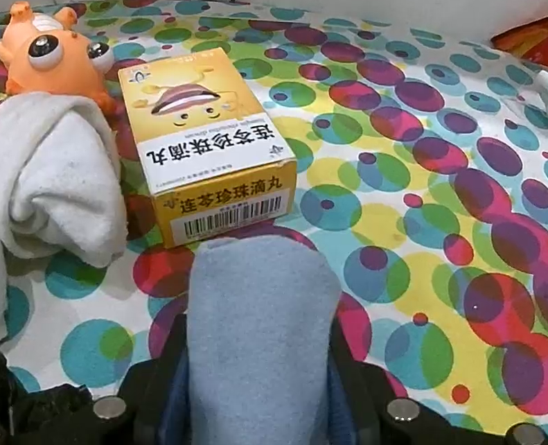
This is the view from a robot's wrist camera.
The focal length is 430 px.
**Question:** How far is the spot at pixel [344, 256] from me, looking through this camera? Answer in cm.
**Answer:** 15.5 centimetres

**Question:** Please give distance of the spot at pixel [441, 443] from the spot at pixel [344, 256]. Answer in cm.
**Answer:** 9.2 centimetres

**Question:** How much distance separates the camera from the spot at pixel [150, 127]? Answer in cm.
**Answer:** 15.0 centimetres

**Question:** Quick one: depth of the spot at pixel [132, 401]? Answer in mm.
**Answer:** 80 millimetres

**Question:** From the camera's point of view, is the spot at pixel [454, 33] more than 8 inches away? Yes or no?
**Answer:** Yes

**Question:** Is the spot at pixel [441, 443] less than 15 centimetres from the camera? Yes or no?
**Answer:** Yes

